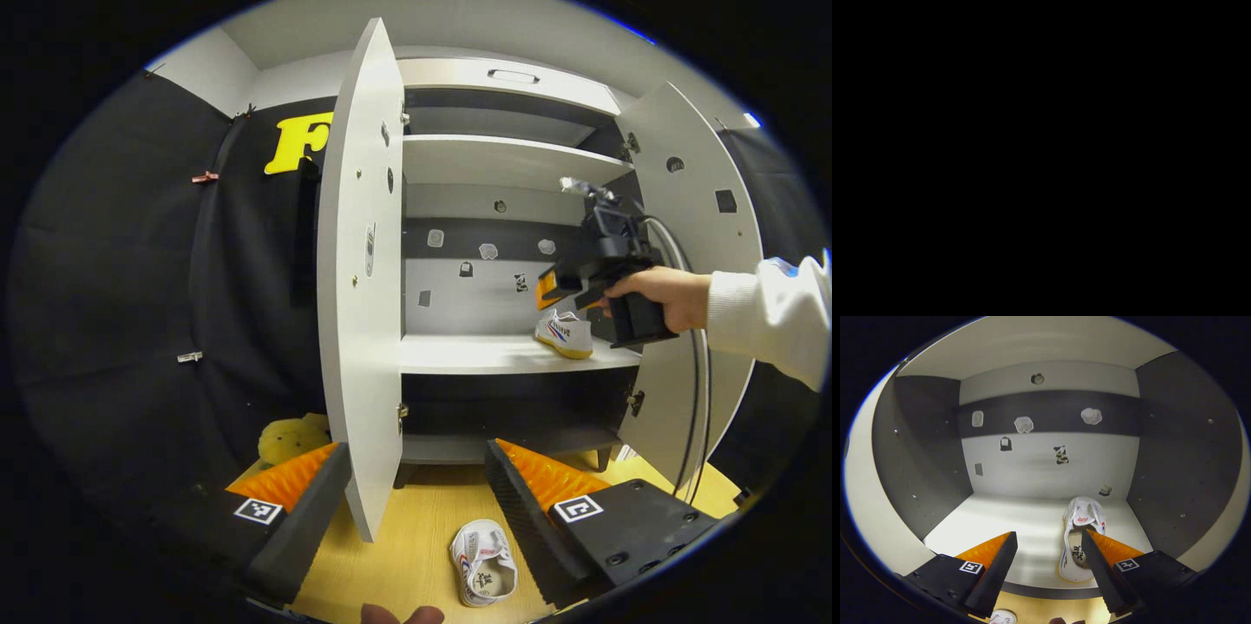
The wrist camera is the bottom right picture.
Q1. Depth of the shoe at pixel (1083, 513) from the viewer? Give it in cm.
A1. 22.3 cm

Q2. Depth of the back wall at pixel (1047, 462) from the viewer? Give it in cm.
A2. 35.3 cm

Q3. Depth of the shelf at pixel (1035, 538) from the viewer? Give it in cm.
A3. 24.3 cm

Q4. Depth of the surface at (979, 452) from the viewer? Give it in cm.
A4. 37.1 cm

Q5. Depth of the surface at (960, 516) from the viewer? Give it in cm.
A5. 29.6 cm

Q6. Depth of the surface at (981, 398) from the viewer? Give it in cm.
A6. 30.6 cm

